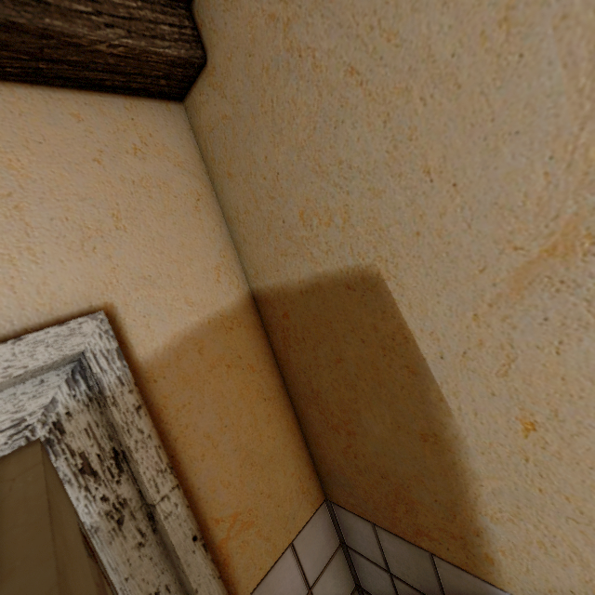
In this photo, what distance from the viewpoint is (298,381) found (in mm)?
909

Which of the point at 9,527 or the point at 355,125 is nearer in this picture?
the point at 9,527

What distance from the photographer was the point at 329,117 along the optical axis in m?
0.56

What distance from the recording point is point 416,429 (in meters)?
0.66

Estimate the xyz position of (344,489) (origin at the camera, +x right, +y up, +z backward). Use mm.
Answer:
(147, -603, -934)

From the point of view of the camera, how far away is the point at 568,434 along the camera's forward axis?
463mm

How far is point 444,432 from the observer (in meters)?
0.61

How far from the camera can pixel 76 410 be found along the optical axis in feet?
1.98

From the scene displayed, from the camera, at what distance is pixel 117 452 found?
0.64 meters

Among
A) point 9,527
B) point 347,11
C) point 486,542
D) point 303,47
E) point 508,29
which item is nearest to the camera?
point 9,527

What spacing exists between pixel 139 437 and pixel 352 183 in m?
0.68

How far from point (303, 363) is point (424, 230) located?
0.51m

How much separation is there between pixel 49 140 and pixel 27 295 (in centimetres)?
33

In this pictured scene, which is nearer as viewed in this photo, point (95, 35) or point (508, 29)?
point (508, 29)

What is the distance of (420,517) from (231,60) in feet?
3.87

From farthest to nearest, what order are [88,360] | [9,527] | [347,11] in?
[88,360]
[347,11]
[9,527]

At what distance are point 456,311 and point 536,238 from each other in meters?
0.16

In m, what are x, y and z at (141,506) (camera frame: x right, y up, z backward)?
(-0.35, -0.46, -0.66)

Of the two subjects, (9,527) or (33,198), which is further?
(33,198)

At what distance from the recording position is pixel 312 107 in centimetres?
57

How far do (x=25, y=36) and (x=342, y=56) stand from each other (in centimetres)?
56

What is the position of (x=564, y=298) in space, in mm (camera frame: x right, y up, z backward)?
(369, -2, -411)

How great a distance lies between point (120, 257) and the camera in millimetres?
695
